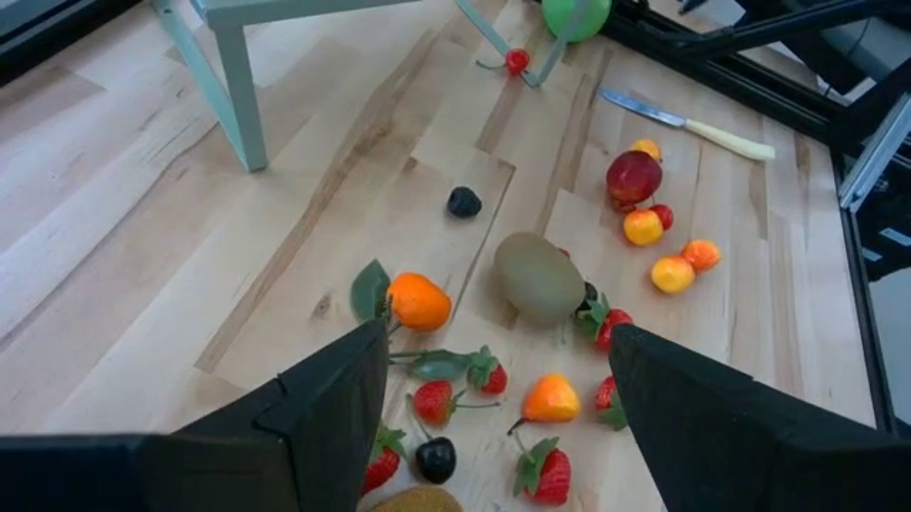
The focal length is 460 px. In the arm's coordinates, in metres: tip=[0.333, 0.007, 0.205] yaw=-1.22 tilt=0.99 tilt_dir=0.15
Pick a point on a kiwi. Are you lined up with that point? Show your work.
Kiwi: pixel (540, 278)
Going straight down, the gripper lands at: (384, 475)
Offset right in the image ≈ 0.091 m
Offset up in the image ≈ 0.126 m
Image right, in the arm's axes = (cos(yaw), sin(yaw)) = (cos(-1.22), sin(-1.22)) = (0.344, -0.939)
Image up, in the arm's axes = (-sin(yaw), cos(yaw)) = (0.939, 0.344)
Move = offset right · image right + offset up · image up = 0.091 · (0.344, -0.939) + 0.126 · (0.939, 0.344) = (0.150, -0.042) m
Goal = tip + move = (0.333, 0.007) + (0.150, -0.042) = (0.483, -0.035) m
Distance to move = √(0.150² + (-0.042)²) = 0.156 m
Lined up (within 0.02 m)? 0.156 ≥ 0.02, so no
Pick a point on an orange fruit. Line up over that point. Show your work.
Orange fruit: pixel (416, 300)
Going straight down, the gripper lands at: (384, 475)
Offset right in the image ≈ 0.007 m
Offset up in the image ≈ 0.098 m
Image right, in the arm's axes = (cos(yaw), sin(yaw)) = (cos(-1.22), sin(-1.22)) = (0.344, -0.939)
Image up, in the arm's axes = (-sin(yaw), cos(yaw)) = (0.939, 0.344)
Move = offset right · image right + offset up · image up = 0.007 · (0.344, -0.939) + 0.098 · (0.939, 0.344) = (0.094, 0.027) m
Goal = tip + move = (0.333, 0.007) + (0.094, 0.027) = (0.427, 0.034) m
Distance to move = √(0.094² + 0.027²) = 0.098 m
Lined up before the move (within 0.02 m)? 0.098 ≥ 0.02, so no
